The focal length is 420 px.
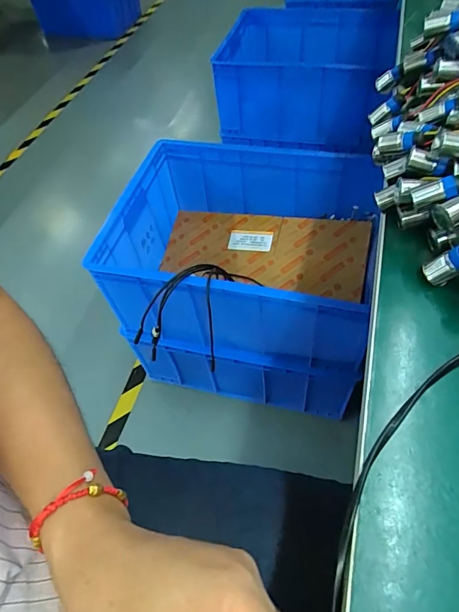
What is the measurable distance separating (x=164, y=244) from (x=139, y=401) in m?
0.408

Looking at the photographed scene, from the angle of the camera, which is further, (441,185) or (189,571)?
(441,185)

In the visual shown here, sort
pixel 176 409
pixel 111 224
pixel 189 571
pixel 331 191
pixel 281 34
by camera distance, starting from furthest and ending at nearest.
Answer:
1. pixel 281 34
2. pixel 176 409
3. pixel 331 191
4. pixel 111 224
5. pixel 189 571

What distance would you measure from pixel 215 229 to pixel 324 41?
0.968m

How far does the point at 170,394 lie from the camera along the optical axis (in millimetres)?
1089

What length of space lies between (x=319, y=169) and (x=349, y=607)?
0.855 metres

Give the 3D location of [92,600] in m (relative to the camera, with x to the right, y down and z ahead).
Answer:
(-0.062, 0.134, 0.190)

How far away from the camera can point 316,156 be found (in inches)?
35.64

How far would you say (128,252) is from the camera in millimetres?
856

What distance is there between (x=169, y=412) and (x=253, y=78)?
0.987 m

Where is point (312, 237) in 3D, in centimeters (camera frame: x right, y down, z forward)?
(18.2, -15.1, 92.5)

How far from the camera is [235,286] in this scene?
701 mm

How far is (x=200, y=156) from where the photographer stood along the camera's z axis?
0.980 metres

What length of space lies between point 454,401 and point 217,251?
2.493ft

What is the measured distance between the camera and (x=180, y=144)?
96.9 cm

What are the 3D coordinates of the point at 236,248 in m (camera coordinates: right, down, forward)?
(0.017, -0.131, 0.966)

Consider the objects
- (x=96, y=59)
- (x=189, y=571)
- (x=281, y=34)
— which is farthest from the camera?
(x=96, y=59)

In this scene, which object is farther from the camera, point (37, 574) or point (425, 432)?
point (37, 574)

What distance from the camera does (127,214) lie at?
863 mm

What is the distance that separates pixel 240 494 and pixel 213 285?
371mm

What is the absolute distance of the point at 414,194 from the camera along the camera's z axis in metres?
0.309

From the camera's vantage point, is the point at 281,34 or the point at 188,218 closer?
the point at 188,218

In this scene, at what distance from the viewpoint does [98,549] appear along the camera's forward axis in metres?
0.208
